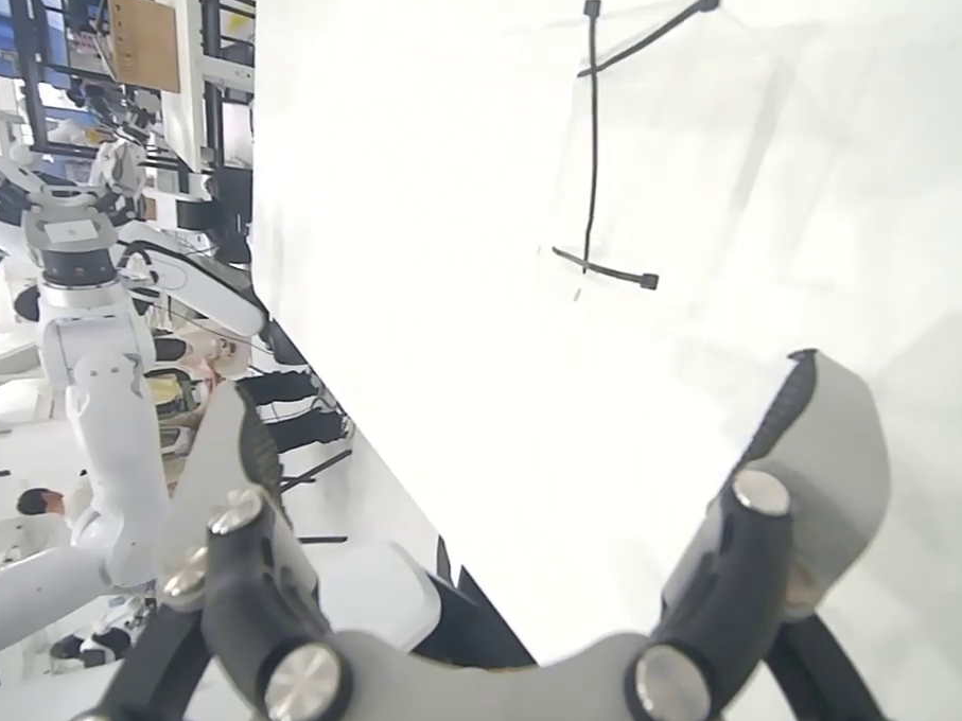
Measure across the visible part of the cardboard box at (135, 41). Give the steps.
Physical size: about 17.0 cm
Edge pixels: (111, 43), (176, 38)
Size in pixels = sqrt((176 - 111)^2 + (43 - 38)^2) = 65 px
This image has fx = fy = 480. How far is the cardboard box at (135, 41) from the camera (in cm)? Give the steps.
Distance from the camera = focal length * physical size / size in pixels = 480 * 17.0 / 65 = 125.5 cm
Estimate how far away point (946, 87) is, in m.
0.12
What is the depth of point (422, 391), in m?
0.34
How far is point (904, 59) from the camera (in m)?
0.13
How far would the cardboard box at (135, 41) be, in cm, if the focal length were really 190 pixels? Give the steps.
Distance from the camera = focal length * physical size / size in pixels = 190 * 17.0 / 65 = 49.7 cm
